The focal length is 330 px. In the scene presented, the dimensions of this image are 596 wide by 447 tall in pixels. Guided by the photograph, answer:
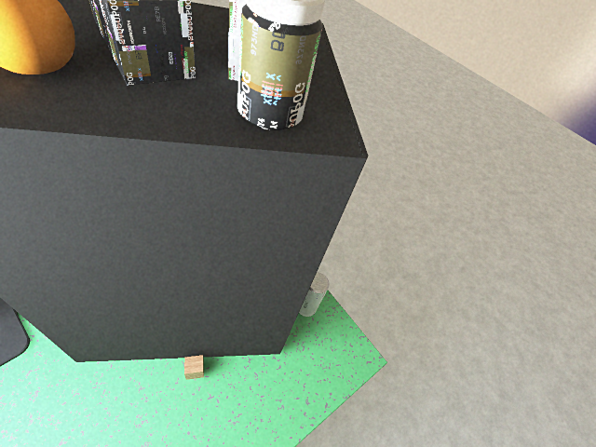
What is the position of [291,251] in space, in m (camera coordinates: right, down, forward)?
(-0.008, 0.036, 0.410)

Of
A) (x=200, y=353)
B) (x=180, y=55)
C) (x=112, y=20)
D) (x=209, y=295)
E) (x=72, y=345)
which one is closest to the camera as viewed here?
(x=112, y=20)

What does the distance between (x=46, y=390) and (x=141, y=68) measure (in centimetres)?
65.3

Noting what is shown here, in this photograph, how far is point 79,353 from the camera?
2.030ft

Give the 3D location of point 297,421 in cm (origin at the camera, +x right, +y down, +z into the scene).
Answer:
(-0.1, 40.2, 66.2)

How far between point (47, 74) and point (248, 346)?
1.848 ft

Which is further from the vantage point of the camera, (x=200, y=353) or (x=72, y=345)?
(x=200, y=353)

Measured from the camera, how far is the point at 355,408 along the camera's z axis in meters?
1.51

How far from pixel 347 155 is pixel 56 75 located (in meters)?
0.27

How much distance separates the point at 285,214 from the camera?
351 millimetres

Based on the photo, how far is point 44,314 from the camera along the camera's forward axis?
480 millimetres

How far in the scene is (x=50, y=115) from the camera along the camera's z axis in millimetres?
258

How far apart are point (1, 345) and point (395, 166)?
2606 millimetres

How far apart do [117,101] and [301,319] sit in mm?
640

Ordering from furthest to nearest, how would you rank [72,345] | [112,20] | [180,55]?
[72,345], [180,55], [112,20]

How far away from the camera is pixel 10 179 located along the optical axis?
0.28 m

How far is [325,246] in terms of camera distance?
0.41 meters

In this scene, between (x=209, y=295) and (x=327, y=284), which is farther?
(x=327, y=284)

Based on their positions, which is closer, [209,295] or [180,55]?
[180,55]

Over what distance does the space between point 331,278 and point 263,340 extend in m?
1.30

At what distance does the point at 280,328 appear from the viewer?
61.2cm

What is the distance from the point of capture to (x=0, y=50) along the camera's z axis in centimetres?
24.7

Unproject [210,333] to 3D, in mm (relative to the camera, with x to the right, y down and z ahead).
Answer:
(-161, 204, 602)
